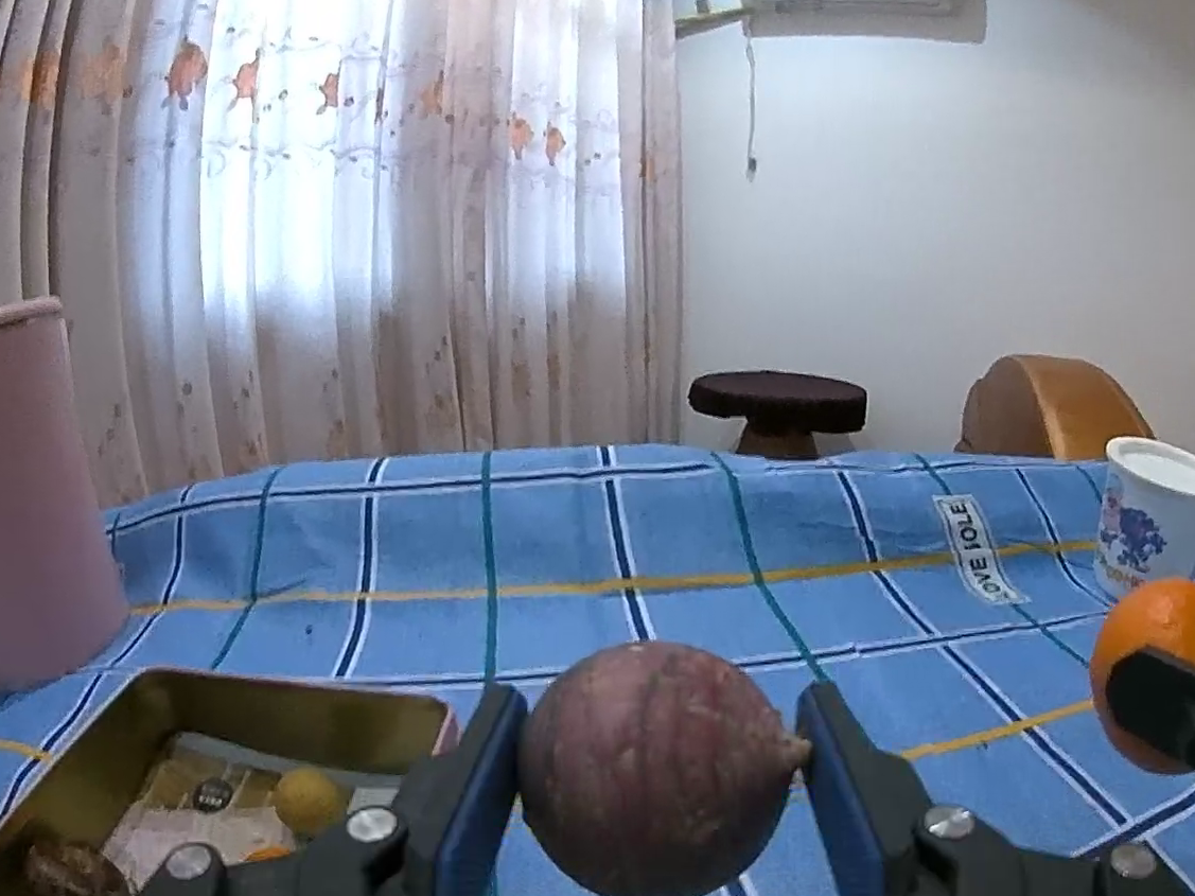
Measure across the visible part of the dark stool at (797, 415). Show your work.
Actual span ≈ 52.8 cm
Opposite edges: (705, 415), (865, 415)
Apparent span = 865 - 705 = 160 px
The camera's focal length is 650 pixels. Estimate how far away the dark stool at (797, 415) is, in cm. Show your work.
Depth = focal length · actual span / apparent span = 650 · 52.8 / 160 = 214.5 cm
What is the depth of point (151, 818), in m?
0.18
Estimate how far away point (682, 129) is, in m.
2.27
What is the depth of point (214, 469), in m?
0.89
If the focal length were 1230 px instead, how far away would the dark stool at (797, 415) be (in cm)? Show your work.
Depth = focal length · actual span / apparent span = 1230 · 52.8 / 160 = 405.9 cm
